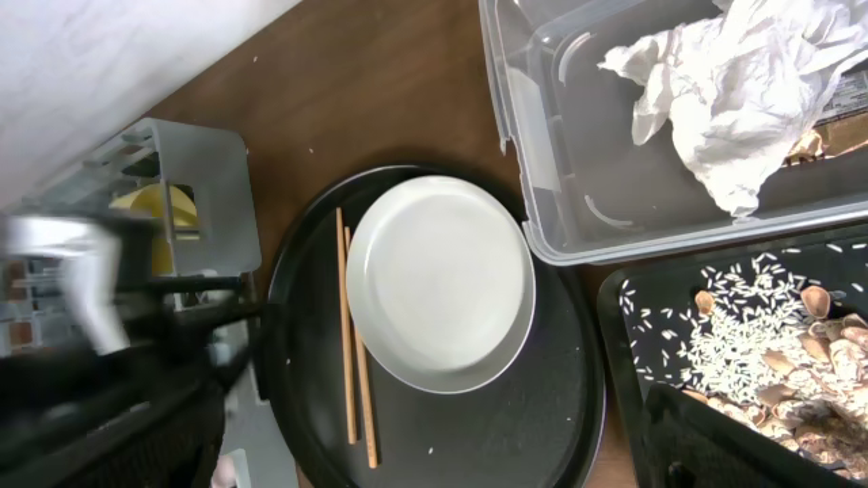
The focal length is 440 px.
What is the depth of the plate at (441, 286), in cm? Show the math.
Real size ≈ 18.7 cm
Opposite edges: (441, 176), (441, 392)
Size in the image = 392 - 176 = 216 px
Depth = focal length * real size / size in the image = 440 * 18.7 / 216 = 38.1 cm
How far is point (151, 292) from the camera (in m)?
0.261
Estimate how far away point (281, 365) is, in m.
0.494
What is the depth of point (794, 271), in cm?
27.1
